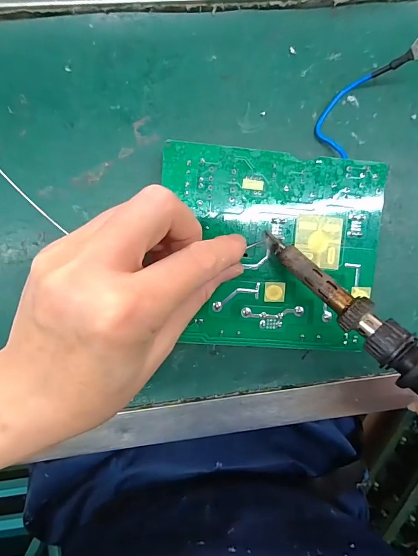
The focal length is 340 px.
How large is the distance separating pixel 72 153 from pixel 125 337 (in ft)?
0.457

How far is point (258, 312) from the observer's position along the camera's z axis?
0.655 ft

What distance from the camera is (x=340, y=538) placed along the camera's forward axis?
214 millimetres

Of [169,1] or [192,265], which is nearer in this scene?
[192,265]

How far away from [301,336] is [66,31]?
0.227 metres

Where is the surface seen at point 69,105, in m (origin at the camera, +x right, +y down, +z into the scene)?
(-0.084, -0.103, 0.202)

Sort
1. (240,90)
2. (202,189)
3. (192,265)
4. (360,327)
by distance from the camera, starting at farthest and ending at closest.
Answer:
(240,90) > (202,189) > (360,327) > (192,265)

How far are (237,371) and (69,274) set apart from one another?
0.142 m

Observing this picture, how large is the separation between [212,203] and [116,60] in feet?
0.346

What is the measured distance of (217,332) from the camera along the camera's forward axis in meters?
0.198

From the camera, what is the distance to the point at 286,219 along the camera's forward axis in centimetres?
19.5

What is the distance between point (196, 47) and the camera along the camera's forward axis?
206 millimetres

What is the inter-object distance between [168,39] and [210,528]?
12.39 inches

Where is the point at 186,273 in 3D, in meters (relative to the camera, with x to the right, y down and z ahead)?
(-0.009, -0.002, 0.134)

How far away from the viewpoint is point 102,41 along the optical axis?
0.200m

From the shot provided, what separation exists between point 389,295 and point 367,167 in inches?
3.41

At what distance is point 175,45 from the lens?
20.4 cm

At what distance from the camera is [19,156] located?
0.659 ft

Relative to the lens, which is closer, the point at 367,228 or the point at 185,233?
the point at 185,233

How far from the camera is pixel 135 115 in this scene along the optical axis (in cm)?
20.5

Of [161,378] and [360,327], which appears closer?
[360,327]

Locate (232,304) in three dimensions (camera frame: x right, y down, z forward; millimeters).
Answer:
(14, 15, 198)

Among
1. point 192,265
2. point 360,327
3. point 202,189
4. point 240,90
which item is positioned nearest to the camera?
point 192,265
